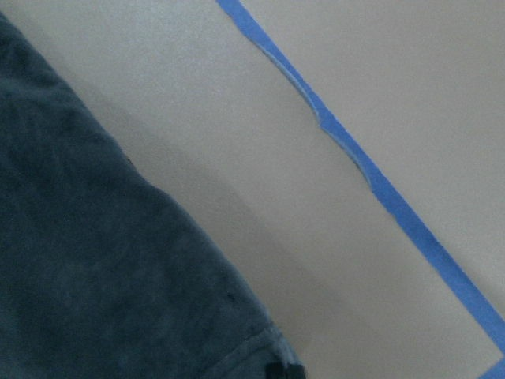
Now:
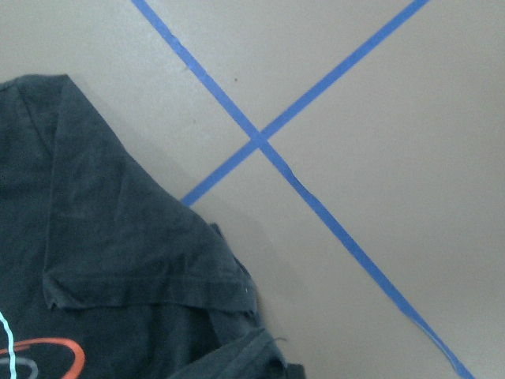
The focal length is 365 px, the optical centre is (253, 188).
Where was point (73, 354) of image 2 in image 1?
out of view
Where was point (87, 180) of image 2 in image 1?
out of view
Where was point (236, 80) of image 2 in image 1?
out of view
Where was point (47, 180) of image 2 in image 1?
out of view
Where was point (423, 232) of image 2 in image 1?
out of view
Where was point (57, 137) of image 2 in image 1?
out of view
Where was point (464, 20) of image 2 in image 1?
out of view
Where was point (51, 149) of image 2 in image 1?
out of view
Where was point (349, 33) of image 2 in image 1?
out of view
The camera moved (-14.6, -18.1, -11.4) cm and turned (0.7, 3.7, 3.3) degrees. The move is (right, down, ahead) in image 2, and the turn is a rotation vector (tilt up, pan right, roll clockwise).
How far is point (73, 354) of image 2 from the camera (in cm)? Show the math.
Match in image 1: out of view, so can't triangulate
Depth by eye: about 30.0 cm
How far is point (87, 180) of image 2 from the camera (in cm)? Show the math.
Match in image 1: out of view, so can't triangulate
Depth by eye: about 29.9 cm
